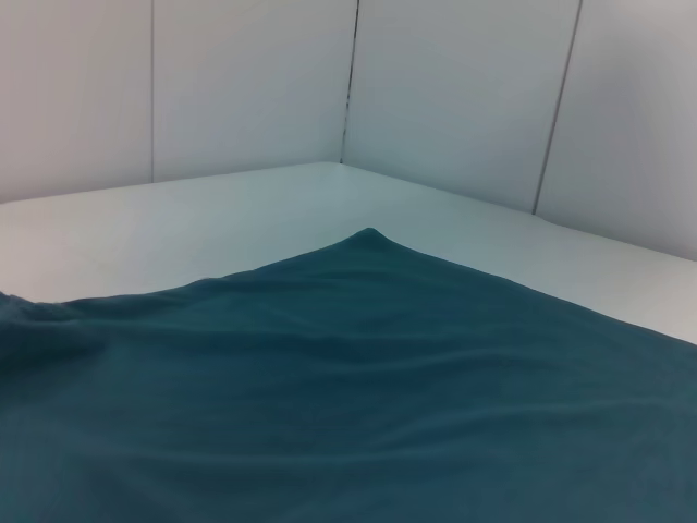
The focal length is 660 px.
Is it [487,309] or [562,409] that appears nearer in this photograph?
[562,409]

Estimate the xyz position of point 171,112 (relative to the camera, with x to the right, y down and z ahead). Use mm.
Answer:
(-254, -208, 917)

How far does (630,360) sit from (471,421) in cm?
18.5

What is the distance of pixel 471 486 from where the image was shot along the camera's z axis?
34.8cm

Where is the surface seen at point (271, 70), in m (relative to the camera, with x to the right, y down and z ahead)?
(-0.130, -0.299, 1.027)

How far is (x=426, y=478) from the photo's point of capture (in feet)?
1.148

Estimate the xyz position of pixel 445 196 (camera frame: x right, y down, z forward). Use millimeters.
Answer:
(141, -103, 1025)

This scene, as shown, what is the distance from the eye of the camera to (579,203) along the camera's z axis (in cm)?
92.6

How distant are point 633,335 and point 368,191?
517mm

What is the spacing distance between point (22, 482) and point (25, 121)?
0.578 meters

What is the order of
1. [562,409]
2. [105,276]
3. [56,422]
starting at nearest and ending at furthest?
[56,422] < [562,409] < [105,276]

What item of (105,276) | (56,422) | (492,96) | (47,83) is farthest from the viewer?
(492,96)

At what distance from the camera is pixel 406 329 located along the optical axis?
52.6 cm

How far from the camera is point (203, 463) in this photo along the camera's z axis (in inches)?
13.37

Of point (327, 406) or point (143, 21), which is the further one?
point (143, 21)

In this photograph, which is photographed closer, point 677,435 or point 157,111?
point 677,435

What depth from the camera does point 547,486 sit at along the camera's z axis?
35.6 centimetres

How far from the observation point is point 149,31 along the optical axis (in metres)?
0.853

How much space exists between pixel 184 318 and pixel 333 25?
745 mm

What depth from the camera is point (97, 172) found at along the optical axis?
0.861 meters

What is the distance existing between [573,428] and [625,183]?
0.555 metres

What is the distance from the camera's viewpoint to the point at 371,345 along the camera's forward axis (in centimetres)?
49.0

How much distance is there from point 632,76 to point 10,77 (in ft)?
2.451
